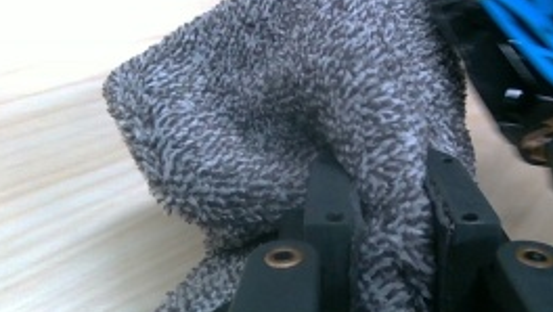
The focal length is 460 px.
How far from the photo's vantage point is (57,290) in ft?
0.503

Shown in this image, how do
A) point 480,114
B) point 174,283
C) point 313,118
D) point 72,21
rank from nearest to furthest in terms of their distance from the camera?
point 313,118 < point 174,283 < point 72,21 < point 480,114

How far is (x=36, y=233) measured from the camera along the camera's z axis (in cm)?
16.1

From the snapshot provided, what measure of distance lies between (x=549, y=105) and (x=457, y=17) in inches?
1.19

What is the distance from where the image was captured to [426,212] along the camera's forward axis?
71 millimetres

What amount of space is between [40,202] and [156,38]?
9.3 centimetres

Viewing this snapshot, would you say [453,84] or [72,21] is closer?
[453,84]

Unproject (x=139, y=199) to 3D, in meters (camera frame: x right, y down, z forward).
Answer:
(-0.050, 0.016, 0.177)

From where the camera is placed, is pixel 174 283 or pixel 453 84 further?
pixel 174 283

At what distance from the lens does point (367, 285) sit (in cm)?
7.0

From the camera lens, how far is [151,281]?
6.35 inches

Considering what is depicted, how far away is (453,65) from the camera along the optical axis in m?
0.102

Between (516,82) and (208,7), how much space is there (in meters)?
0.179

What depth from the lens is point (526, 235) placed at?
21.6 centimetres

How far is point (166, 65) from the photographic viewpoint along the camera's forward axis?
0.111 m

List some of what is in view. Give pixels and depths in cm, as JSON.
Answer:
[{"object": "grey towel", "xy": [300, 95], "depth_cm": 9.3}]

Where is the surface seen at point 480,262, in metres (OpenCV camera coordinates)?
(0.031, 0.016, 0.066)
